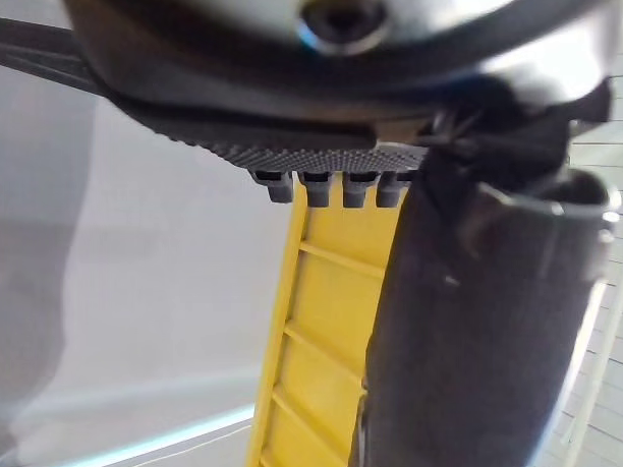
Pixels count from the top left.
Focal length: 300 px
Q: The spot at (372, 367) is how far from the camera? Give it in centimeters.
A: 6.9 cm
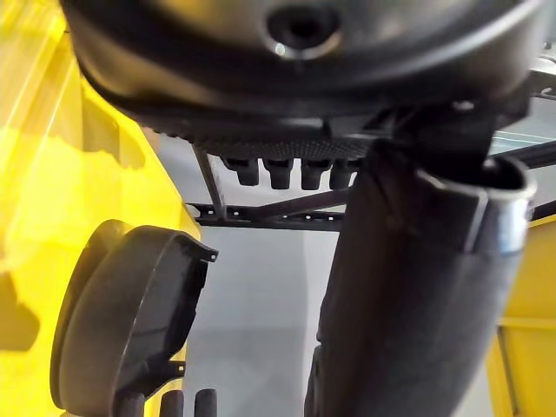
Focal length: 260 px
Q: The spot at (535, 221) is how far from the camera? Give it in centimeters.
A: 53.8 cm
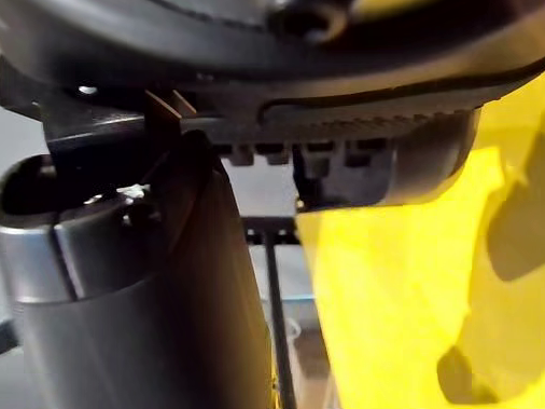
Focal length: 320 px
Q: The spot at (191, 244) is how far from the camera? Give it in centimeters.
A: 5.9 cm
